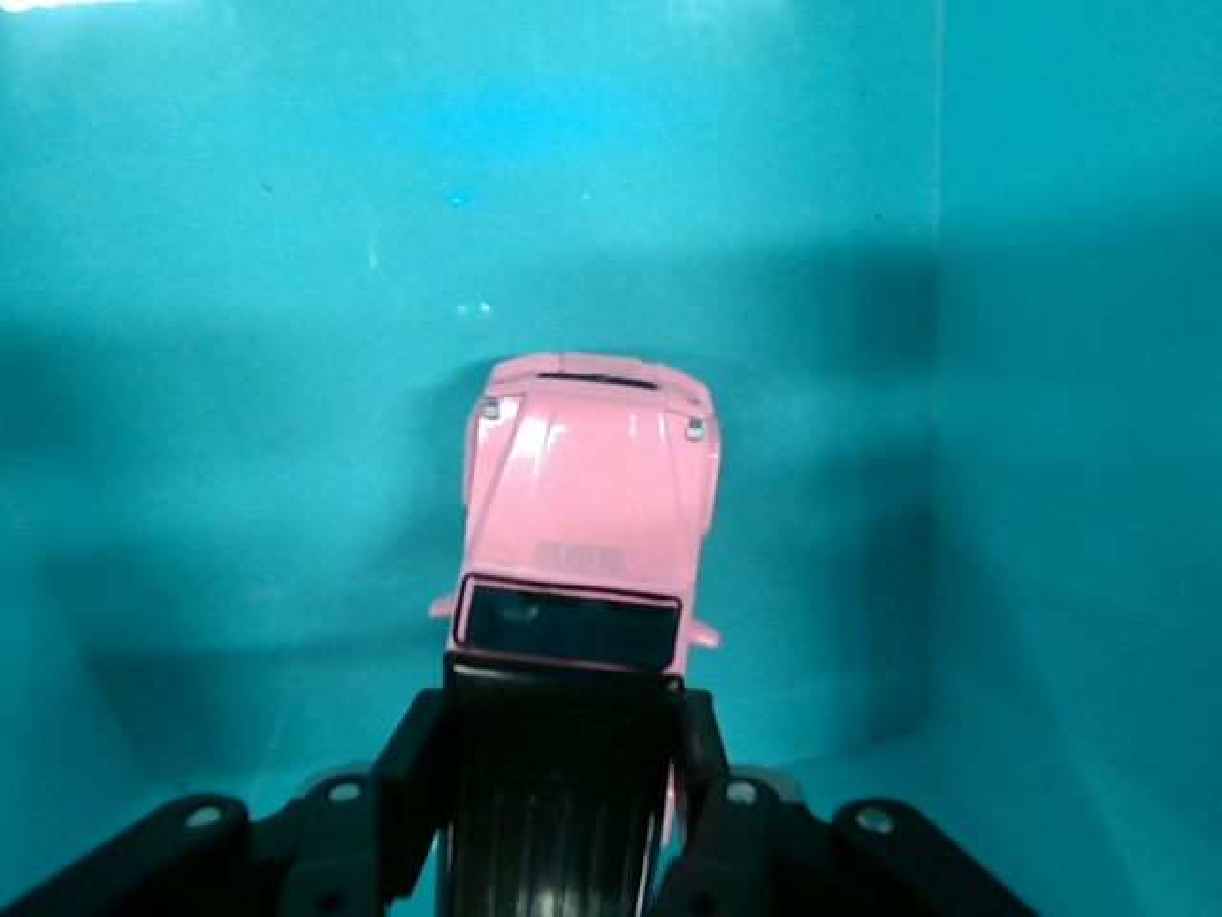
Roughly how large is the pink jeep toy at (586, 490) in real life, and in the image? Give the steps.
Real span ≈ 6.9 cm
Endpoints: (570, 664), (599, 356)
Span in pixels = √((599 - 570)² + (664 - 356)²) = 309 px
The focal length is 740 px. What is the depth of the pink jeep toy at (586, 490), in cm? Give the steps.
Depth = focal length · real span / span in pixels = 740 · 6.9 / 309 = 16.5 cm
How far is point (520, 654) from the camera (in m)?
0.146
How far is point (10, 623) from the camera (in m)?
0.168
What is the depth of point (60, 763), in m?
0.178
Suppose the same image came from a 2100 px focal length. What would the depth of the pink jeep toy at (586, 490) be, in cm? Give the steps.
Depth = focal length · real span / span in pixels = 2100 · 6.9 / 309 = 46.9 cm
